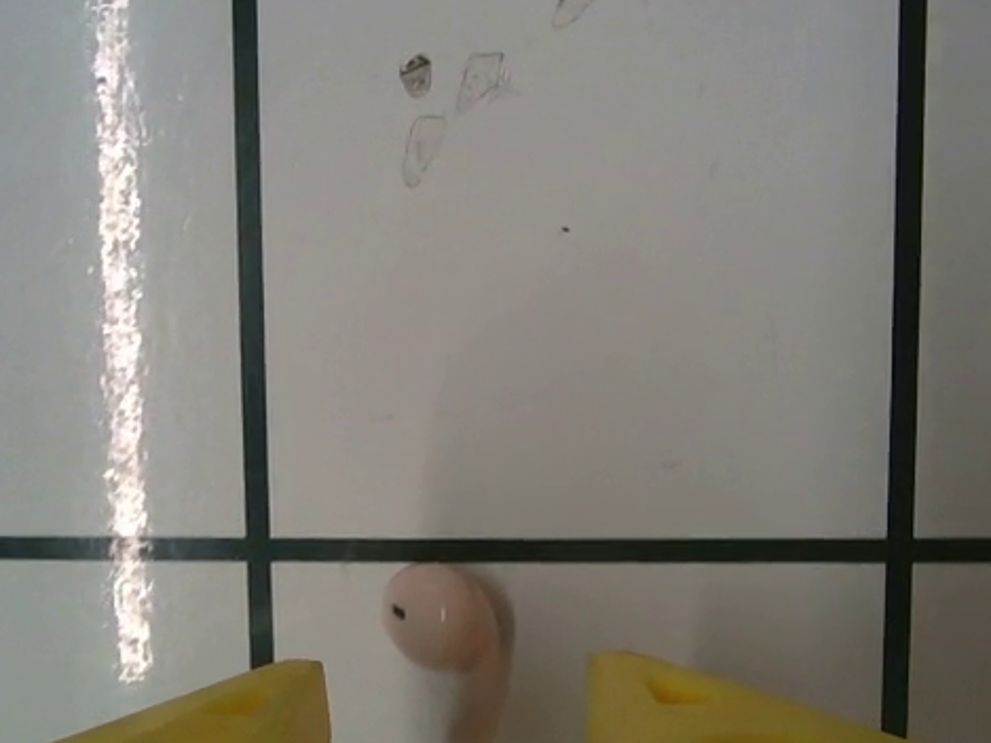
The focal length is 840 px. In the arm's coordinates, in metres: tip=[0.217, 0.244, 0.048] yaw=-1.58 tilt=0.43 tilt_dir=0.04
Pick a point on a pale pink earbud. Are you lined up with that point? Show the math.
Pale pink earbud: pixel (446, 621)
Going straight down, the gripper lands at: (457, 606)
Error right in the image ~ -0.001 m
Error up in the image ~ -0.002 m
Image right, in the arm's axes = (cos(yaw), sin(yaw)) = (cos(-1.58), sin(-1.58)) = (-0.009, -1.000)
Image up, in the arm's axes = (-sin(yaw), cos(yaw)) = (1.000, -0.009)
Move = error right * image right + error up * image up = -0.001 * (-0.009, -1.000) + (-0.002) * (1.000, -0.009) = (-0.002, 0.001) m
Goal = tip + move = (0.217, 0.244) + (-0.002, 0.001) = (0.215, 0.245) m
Length of the move = sqrt((-0.002)**2 + 0.001**2) = 0.002 m
Lined up (within 0.02 m)? 0.002 < 0.02, so yes
